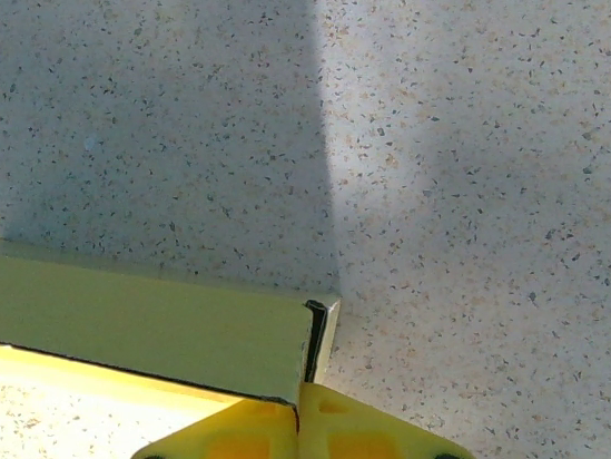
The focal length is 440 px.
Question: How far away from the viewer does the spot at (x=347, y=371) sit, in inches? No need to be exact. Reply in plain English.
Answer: Relative to the camera, the spot at (x=347, y=371) sits at a depth of 9 in.

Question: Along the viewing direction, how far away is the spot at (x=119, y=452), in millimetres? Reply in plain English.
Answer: The z-distance from the camera to the spot at (x=119, y=452) is 229 mm.

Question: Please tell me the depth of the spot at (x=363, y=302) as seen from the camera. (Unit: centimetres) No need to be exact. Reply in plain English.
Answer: From the viewpoint of this photo, the spot at (x=363, y=302) is 22 cm away.

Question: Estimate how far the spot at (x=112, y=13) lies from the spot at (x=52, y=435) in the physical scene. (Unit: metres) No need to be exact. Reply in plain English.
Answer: Between the spot at (x=52, y=435) and the spot at (x=112, y=13), the distance is 0.25 m.

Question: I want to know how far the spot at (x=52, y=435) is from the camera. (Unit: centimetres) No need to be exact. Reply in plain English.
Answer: Along the camera's viewing axis, the spot at (x=52, y=435) is 23 cm out.

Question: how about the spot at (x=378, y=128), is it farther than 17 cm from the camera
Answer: yes

